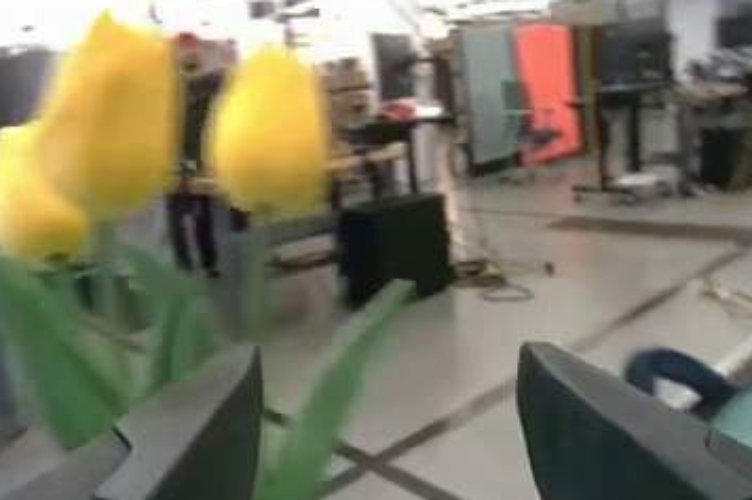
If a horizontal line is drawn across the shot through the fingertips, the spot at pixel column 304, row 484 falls below it.
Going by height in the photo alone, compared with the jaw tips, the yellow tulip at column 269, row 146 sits higher.
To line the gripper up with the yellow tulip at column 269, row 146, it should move 28 millimetres left and 22 millimetres up.
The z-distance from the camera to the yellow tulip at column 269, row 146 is 180 millimetres.
